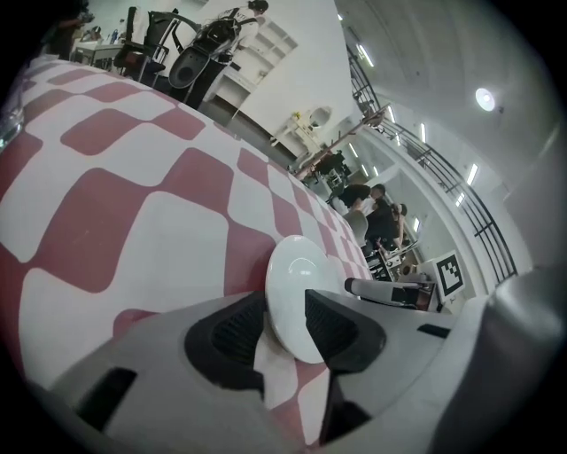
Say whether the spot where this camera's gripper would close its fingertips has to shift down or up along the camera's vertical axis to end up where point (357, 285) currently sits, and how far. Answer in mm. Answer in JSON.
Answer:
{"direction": "down", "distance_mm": 36}

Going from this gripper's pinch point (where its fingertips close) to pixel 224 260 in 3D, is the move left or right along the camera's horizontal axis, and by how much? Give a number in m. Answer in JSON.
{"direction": "left", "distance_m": 0.059}

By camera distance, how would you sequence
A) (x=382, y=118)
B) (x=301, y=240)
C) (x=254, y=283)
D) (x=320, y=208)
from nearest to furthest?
(x=254, y=283)
(x=301, y=240)
(x=320, y=208)
(x=382, y=118)

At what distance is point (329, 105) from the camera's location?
246.3 cm

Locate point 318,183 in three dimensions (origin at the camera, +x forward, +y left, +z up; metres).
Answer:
(4.375, -1.199, 1.479)

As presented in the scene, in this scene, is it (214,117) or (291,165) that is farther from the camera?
(291,165)

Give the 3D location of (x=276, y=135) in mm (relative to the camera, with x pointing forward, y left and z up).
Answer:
(2942, 161, 2259)

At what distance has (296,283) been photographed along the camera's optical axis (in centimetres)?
13.0

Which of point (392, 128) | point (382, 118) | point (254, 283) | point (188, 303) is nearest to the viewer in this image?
point (188, 303)

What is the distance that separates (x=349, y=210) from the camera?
83.41 inches

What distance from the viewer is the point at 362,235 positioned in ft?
4.642

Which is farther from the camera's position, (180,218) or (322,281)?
(322,281)

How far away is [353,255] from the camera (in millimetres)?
401

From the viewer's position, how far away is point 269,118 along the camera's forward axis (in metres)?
2.571

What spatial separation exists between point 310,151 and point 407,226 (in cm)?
324.3

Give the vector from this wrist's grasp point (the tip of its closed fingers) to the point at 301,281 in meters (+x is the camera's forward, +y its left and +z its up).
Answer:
(0.026, -0.011, -0.005)

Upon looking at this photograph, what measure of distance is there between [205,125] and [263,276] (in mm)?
249

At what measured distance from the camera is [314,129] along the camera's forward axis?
2932mm

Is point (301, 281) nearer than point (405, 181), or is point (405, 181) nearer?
point (301, 281)

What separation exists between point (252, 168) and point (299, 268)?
0.581ft

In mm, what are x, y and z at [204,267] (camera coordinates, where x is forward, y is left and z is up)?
(93, 62, -32)

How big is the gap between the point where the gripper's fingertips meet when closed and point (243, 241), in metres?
0.066

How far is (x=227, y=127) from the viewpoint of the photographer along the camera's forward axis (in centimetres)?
176.8

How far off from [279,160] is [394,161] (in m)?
3.524

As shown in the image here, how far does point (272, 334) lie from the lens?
10.6 cm

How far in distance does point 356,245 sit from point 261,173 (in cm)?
48.6

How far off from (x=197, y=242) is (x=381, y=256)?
215.7cm
